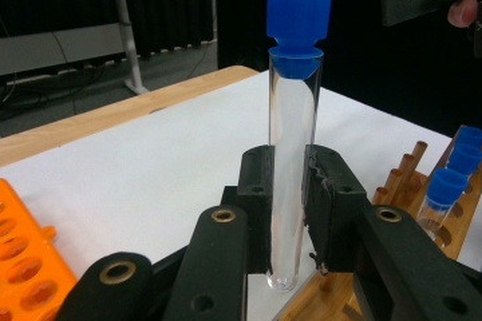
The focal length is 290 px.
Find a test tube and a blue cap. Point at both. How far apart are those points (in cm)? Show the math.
Test tube: at (293, 68), depth ≈ 6.4 cm
Blue cap: at (449, 182), depth ≈ 15.0 cm
Gap across the image ≈ 9.6 cm
Depth gap = 15.0 − 6.4 = 8.6 cm
Total distance = √(gap across the image² + depth gap²) = √(9.6² + 8.6²) = 12.9 cm
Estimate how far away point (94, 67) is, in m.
2.003
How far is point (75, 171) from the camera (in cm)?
31.3
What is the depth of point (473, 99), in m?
0.747
